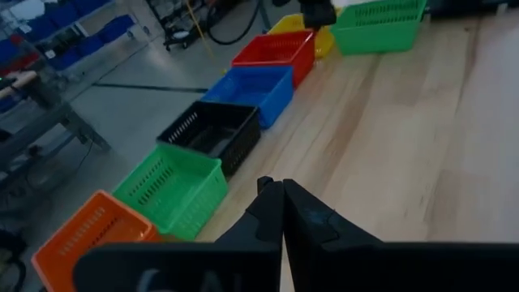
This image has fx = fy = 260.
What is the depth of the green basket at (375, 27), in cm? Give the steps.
Physical span ≈ 15.2 cm
Opposite edges: (331, 29), (418, 24)
Span in pixels = √((418 − 331)² + (29 − 24)²) = 87 px
Distance from the camera = focal length × physical span ÷ span in pixels = 260 × 15.2 ÷ 87 = 45.4 cm
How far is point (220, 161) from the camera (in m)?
0.36
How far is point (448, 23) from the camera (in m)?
0.49
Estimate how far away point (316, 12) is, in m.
0.45
